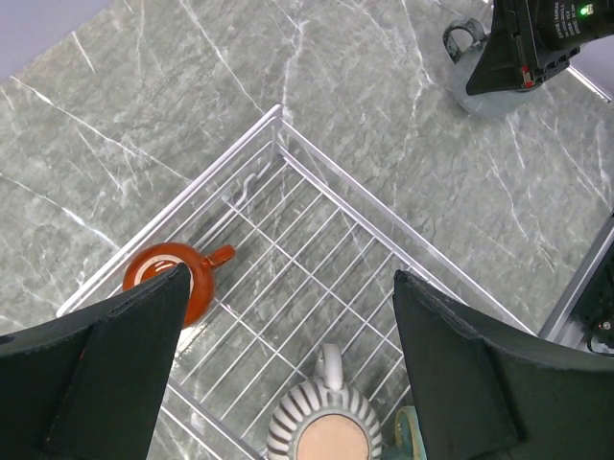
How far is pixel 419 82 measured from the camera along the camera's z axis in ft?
1.750

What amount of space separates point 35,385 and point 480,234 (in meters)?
0.514

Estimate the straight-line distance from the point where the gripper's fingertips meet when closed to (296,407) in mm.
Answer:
210

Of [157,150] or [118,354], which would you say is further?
[157,150]

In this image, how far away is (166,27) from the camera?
0.494 metres

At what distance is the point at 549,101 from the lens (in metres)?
0.561

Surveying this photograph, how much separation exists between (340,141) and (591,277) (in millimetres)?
387

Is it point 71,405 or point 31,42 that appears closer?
point 71,405

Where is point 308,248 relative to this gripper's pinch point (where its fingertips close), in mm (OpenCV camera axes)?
(9, 2, 309)

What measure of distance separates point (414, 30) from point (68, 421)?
0.622m

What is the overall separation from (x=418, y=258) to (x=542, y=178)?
0.749ft

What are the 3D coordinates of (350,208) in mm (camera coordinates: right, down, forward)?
(57, -30, 476)

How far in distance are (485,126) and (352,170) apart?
0.702ft

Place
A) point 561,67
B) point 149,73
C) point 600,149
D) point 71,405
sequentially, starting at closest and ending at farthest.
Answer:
point 71,405, point 561,67, point 149,73, point 600,149

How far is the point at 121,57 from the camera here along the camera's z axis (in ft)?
1.559

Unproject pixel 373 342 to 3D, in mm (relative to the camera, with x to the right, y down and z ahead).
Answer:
(81, 131, 445)

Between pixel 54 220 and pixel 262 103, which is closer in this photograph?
pixel 54 220

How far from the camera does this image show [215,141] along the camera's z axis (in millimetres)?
470

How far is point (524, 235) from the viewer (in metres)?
0.506

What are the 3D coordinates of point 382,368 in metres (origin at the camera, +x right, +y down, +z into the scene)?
(0.090, 0.160, 0.440)

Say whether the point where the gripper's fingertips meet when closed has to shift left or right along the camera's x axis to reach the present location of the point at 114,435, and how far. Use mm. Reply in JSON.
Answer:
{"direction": "left", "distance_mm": 42}

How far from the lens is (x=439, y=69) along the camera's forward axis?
0.543 m

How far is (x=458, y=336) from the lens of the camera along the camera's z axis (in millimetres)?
87

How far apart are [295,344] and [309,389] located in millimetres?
109

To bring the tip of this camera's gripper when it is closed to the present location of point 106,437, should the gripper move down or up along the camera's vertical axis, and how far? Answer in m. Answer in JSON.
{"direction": "down", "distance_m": 0.032}

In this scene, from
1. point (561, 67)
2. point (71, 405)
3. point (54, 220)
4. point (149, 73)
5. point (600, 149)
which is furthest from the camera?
point (600, 149)

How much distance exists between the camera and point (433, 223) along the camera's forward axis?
0.489 meters
